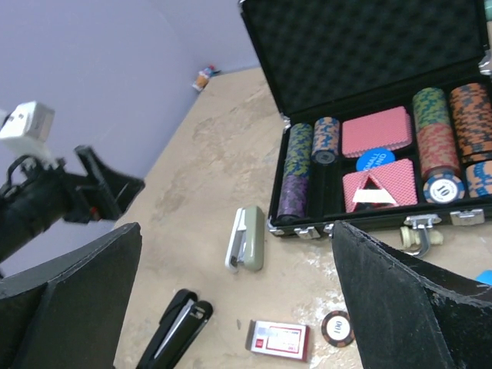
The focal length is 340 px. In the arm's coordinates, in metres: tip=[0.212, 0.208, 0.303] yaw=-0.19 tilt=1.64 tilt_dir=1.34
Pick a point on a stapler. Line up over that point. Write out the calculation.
Stapler: at (245, 253)
Where the gripper would land: below the picture
Error right in the picture ≈ -0.132 m
Error up in the picture ≈ 0.200 m
Picture right, in the arm's axes = (cos(yaw), sin(yaw)) = (cos(-0.19), sin(-0.19)) = (0.982, -0.189)
Picture up, in the arm's axes = (-sin(yaw), cos(yaw)) = (0.189, 0.982)
Move = error right * picture right + error up * picture up = -0.132 * (0.982, -0.189) + 0.200 * (0.189, 0.982) = (-0.092, 0.221) m
Target = tip + move = (0.212, 0.208) + (-0.092, 0.221) = (0.120, 0.429) m
Distance to move = sqrt((-0.092)^2 + 0.221^2) = 0.239 m
Already lined up (within 0.02 m)? 0.239 >= 0.02, so no
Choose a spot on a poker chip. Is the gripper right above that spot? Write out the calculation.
Poker chip: at (337, 334)
Where the gripper would land: below the picture
Error right in the picture ≈ -0.039 m
Error up in the picture ≈ 0.075 m
Picture right, in the arm's axes = (cos(yaw), sin(yaw)) = (cos(-0.19), sin(-0.19)) = (0.982, -0.189)
Picture up, in the arm's axes = (-sin(yaw), cos(yaw)) = (0.189, 0.982)
Move = error right * picture right + error up * picture up = -0.039 * (0.982, -0.189) + 0.075 * (0.189, 0.982) = (-0.024, 0.081) m
Target = tip + move = (0.212, 0.208) + (-0.024, 0.081) = (0.188, 0.289) m
Distance to move = sqrt((-0.024)^2 + 0.081^2) = 0.084 m
Lined up (within 0.02 m)? 0.084 >= 0.02, so no
